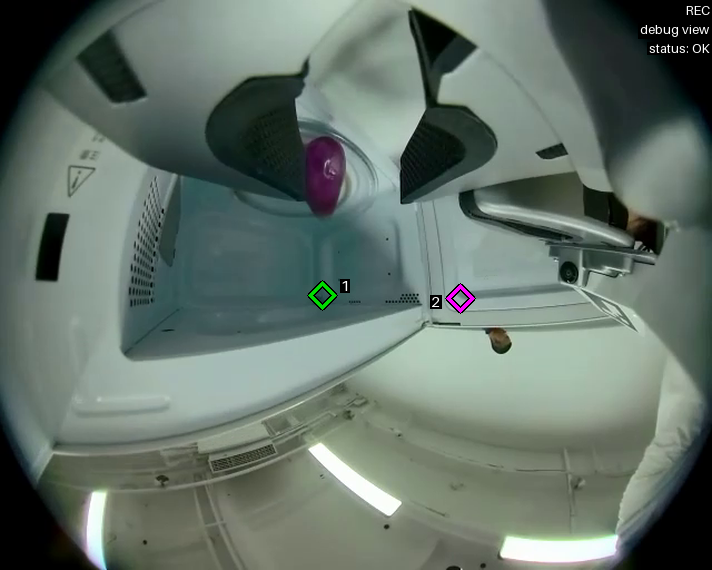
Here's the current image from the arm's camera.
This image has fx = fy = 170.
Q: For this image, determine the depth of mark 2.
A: 0.21 metres.
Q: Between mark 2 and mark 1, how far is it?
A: 0.28 metres.
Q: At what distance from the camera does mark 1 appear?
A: 0.39 metres.
